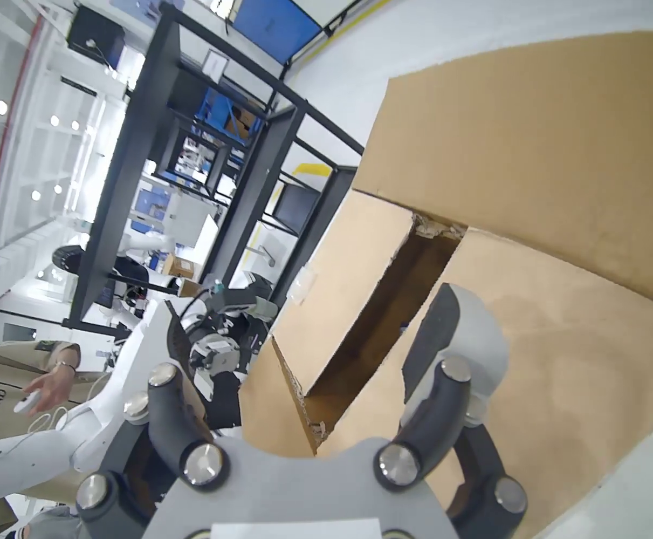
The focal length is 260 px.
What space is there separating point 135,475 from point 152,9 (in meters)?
3.356

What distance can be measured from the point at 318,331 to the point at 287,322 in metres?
0.072

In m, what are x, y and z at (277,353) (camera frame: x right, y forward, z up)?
(-0.067, 0.345, -0.113)

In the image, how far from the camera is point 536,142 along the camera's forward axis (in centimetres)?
15.2

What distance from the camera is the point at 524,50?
160mm

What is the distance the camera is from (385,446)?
0.060 m

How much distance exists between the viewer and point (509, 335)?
0.147m

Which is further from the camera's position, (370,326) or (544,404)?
(370,326)

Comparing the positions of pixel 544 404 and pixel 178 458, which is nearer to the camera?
pixel 178 458

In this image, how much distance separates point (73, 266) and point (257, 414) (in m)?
1.509

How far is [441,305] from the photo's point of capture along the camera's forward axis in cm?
9.4

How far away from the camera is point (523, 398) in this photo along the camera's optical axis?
13.4 cm

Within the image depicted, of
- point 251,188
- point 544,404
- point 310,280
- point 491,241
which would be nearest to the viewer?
point 544,404

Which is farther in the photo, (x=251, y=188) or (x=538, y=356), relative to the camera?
(x=251, y=188)

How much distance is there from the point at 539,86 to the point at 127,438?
0.256m

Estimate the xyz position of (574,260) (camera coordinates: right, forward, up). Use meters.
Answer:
(0.124, 0.130, 0.004)

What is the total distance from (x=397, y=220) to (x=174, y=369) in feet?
0.693

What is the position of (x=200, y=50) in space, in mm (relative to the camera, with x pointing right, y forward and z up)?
(-1158, 2242, 2005)

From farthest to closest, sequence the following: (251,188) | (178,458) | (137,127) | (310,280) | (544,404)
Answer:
(251,188) → (137,127) → (310,280) → (544,404) → (178,458)

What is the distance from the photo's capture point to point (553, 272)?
13.8 centimetres

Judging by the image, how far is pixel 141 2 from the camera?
6.414 ft

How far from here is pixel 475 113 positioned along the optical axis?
0.619 feet

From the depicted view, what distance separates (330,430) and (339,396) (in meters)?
0.051
